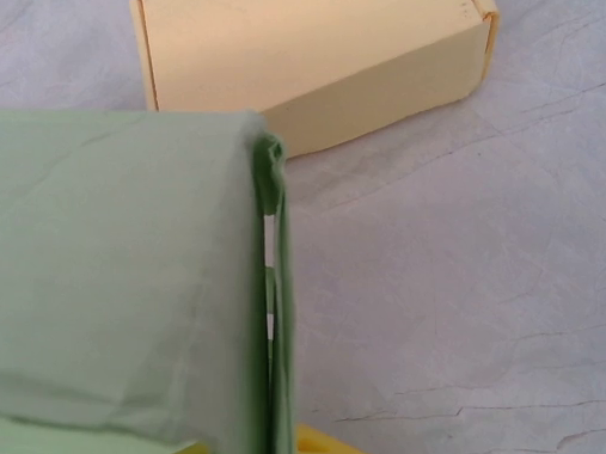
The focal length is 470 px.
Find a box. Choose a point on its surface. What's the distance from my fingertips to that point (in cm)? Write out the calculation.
Where the fingertips would meet: pixel (264, 452), depth ≈ 9.3 cm
Box: pixel (336, 63), depth ≈ 19.6 cm
Forward = object depth − fingertip depth = 19.6 − 9.3 = 10.3 cm
Right of the fingertips ≈ 3.2 cm
Down from the fingertips ≈ -12.4 cm
Straight-line distance = √(forward² + right² + down²) = √(10.3² + 3.2² + (-12.4)²) = 16.4 cm
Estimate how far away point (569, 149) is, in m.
0.198
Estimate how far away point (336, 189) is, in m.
0.227
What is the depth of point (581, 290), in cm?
18.2
